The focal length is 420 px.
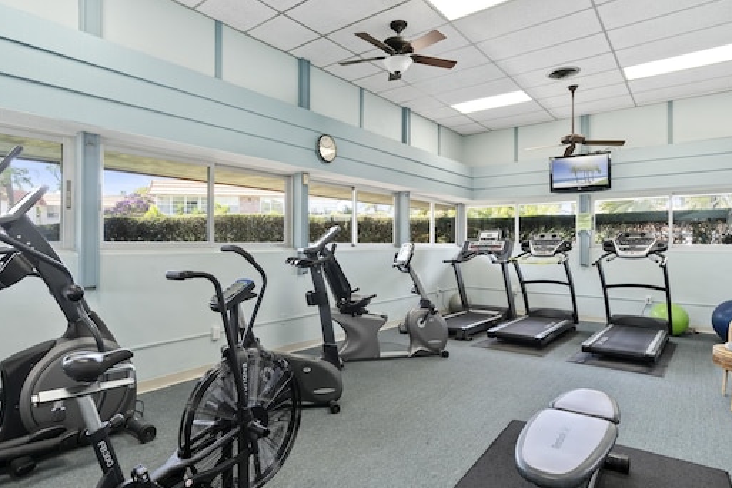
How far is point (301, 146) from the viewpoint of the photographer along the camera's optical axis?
505 cm

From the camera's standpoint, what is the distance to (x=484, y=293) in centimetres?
848

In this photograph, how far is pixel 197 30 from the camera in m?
4.17

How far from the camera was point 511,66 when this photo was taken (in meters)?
5.50

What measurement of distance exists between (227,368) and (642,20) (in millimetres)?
5096

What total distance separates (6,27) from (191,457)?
10.2ft

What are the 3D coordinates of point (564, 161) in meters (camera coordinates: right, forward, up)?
(3.34, 7.29, 1.38)

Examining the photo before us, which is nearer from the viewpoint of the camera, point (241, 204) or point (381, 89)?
point (241, 204)

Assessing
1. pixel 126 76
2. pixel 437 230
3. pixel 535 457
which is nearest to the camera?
pixel 535 457

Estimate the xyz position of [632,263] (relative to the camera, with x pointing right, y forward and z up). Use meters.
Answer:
(4.39, 7.11, -0.33)

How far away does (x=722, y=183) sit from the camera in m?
6.39

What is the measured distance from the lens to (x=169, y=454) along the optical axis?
2638 mm

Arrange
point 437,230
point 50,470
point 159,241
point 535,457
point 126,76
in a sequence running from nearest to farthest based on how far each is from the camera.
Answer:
point 535,457 < point 50,470 < point 126,76 < point 159,241 < point 437,230

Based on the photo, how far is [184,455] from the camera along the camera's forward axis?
1874 mm

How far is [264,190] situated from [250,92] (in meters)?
1.19

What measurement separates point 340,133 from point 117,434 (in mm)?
4200

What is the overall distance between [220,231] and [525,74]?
14.6 ft

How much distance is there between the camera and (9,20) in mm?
2808

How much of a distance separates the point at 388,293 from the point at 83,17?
5011 mm

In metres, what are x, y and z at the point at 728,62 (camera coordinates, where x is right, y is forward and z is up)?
(4.41, 5.38, 2.21)

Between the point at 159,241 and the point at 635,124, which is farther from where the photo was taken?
the point at 635,124

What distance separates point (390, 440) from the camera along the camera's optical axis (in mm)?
2902

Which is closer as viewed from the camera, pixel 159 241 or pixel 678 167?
pixel 159 241
